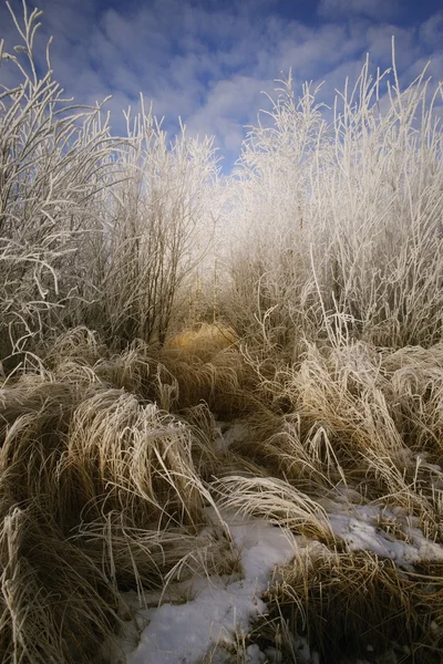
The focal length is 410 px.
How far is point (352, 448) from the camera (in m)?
2.00
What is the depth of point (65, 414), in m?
1.72
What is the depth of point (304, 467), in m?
1.80
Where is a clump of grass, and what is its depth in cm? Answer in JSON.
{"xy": [274, 505], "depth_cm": 163.5}
